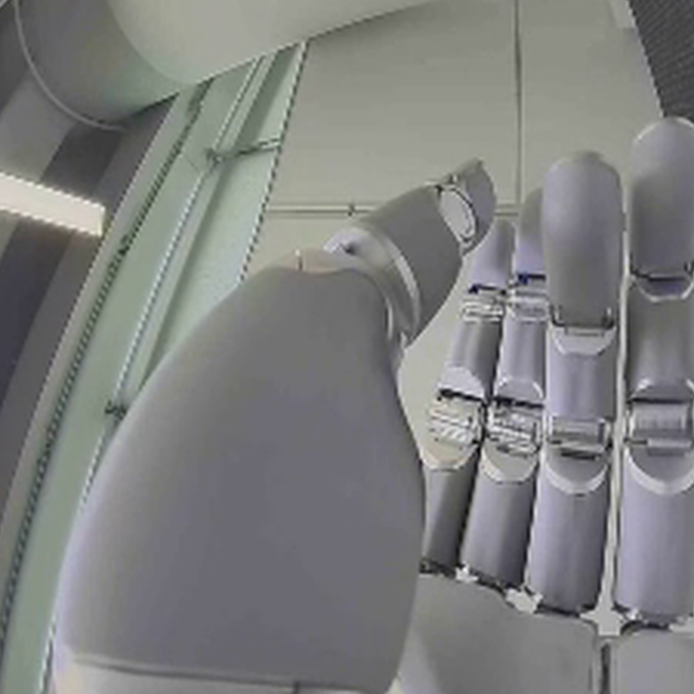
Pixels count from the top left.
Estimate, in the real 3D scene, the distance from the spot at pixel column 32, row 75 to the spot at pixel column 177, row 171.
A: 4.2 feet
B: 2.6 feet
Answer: B
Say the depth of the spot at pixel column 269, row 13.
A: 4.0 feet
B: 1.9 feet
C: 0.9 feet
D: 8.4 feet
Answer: A
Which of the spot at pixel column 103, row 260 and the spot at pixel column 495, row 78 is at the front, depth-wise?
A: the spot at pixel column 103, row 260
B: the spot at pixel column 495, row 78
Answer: B
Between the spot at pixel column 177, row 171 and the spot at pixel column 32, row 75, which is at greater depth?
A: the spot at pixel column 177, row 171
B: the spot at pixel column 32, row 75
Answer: A
